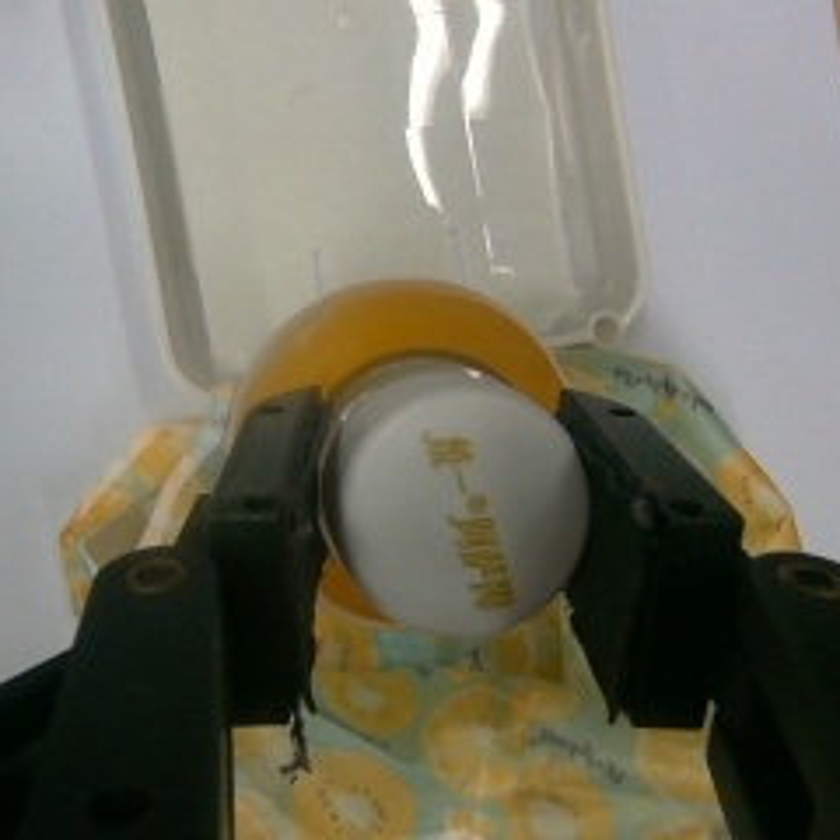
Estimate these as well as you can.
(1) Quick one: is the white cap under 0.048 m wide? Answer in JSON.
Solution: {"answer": true}
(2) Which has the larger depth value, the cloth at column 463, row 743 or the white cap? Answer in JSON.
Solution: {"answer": "cloth"}
